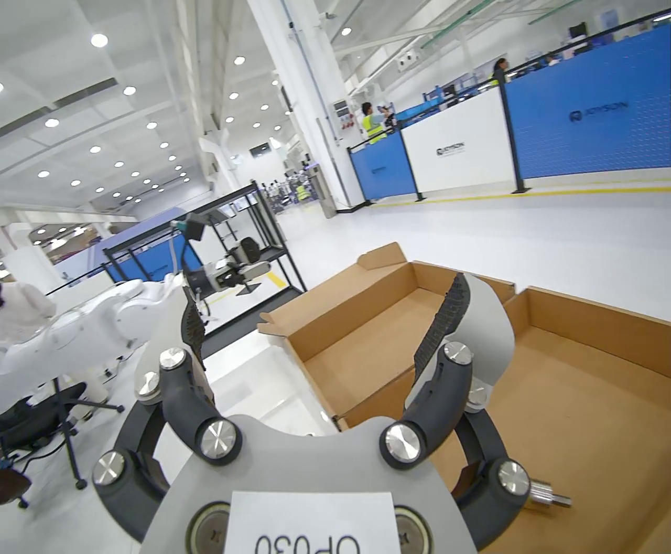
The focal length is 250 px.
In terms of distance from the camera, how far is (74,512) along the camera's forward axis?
49.42 inches

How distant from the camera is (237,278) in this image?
46.8 cm

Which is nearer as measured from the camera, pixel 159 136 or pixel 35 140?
pixel 35 140

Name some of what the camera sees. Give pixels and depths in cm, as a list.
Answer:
- small knurled metal stud [548, 496]: 19.0 cm

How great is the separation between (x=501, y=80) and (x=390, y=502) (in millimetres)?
3291

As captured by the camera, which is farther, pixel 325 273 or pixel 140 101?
pixel 140 101

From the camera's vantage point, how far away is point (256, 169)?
5763mm

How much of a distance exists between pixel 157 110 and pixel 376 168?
14.572 feet

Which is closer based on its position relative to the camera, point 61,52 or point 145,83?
point 61,52

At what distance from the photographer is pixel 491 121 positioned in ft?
7.758

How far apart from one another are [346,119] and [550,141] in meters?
2.828

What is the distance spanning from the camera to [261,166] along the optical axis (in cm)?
577.0

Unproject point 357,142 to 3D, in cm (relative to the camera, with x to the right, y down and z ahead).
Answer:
(67.9, -219.5, 411.9)

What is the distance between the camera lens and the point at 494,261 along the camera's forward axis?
1.649 m

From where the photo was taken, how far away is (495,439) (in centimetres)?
7.2

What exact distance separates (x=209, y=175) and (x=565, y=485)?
22.486 ft

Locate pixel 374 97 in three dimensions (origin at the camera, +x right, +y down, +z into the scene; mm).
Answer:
(1310, -3956, 5397)

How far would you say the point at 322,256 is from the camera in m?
3.237
